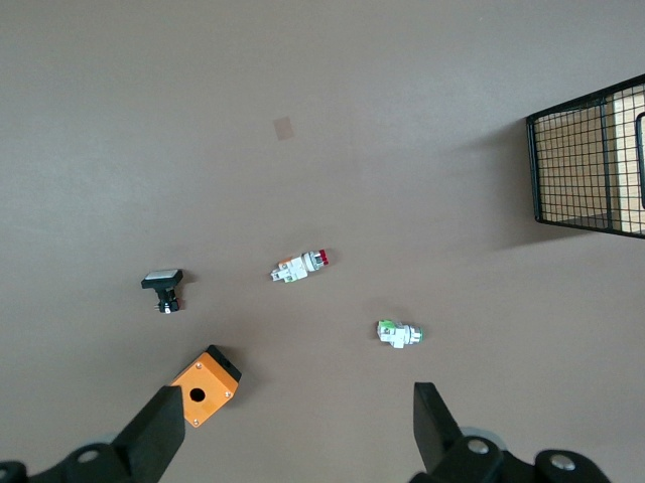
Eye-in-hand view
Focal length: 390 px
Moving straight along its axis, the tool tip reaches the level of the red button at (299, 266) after 0.391 m.
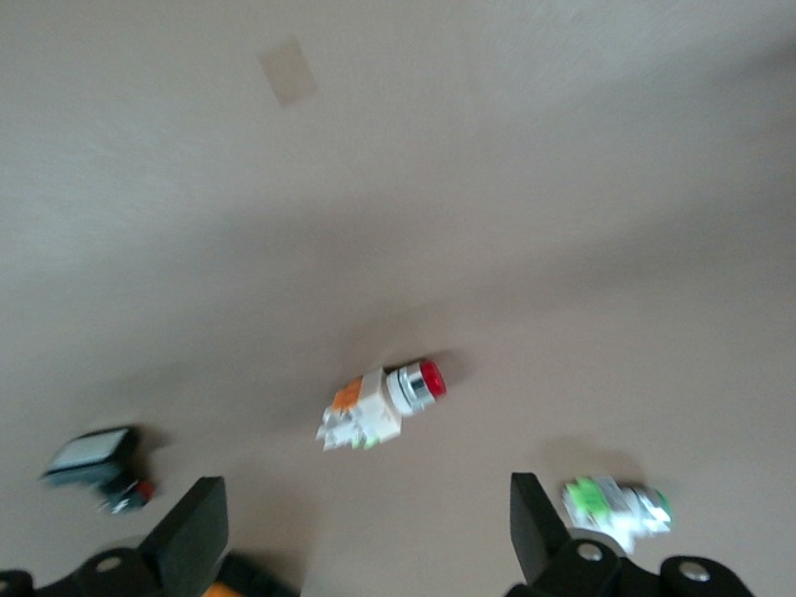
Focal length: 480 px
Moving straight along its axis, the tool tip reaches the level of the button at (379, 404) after 0.124 m.
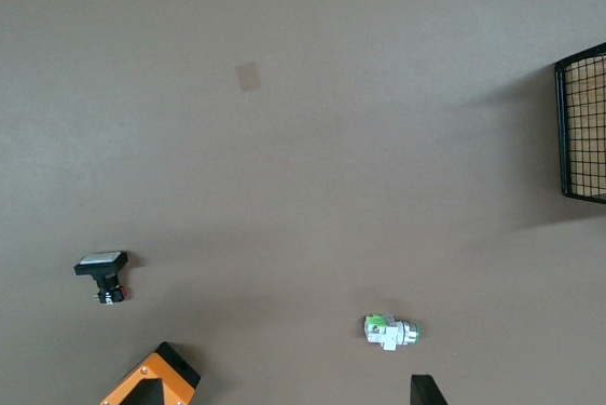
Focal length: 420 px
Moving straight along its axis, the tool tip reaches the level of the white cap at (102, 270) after 0.317 m.
